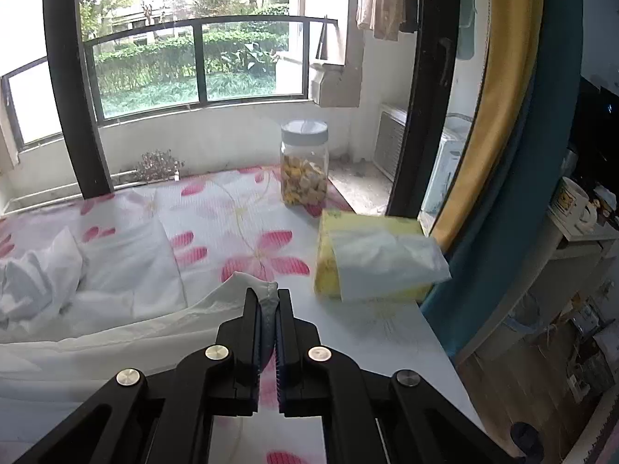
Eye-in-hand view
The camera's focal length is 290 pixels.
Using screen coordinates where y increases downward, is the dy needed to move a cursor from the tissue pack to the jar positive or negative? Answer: negative
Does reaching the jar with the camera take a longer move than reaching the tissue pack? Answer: yes
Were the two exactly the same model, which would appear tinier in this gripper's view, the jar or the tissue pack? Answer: the jar
